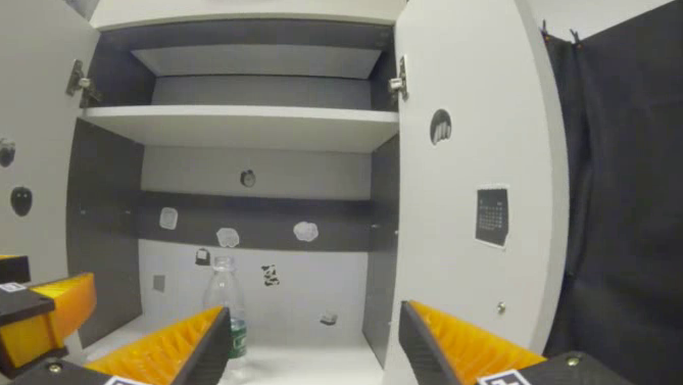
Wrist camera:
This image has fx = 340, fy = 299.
The point at column 113, row 196 is how far from the camera?
A. 30.9 cm
B. 47.9 cm
B. 47.9 cm
How far off is the point at column 239, row 131 from whoever took this picture?
A. 47.8 cm
B. 99.4 cm
C. 143.2 cm
D. 68.9 cm
A. 47.8 cm
Which of these is closer to the viewer: the point at column 475, row 2 or the point at column 172, row 241?
A. the point at column 475, row 2
B. the point at column 172, row 241
A. the point at column 475, row 2
Along the camera's depth axis, how much farther is the point at column 296, row 328 than the point at column 147, row 9?
A. 33.4 cm
B. 68.4 cm
A. 33.4 cm
Could you work out the distance between the point at column 209, row 232 and the point at column 475, row 2?
A. 15.1 cm
B. 64.2 cm
C. 31.1 cm
B. 64.2 cm
Estimate the distance between the camera and the point at column 209, row 232.
A. 64.3 cm
B. 31.3 cm
A. 64.3 cm
Please estimate how far the point at column 147, row 9 lies from the point at column 239, row 131.
A. 13.3 cm
B. 3.3 cm
C. 6.6 cm
D. 26.6 cm
D. 26.6 cm
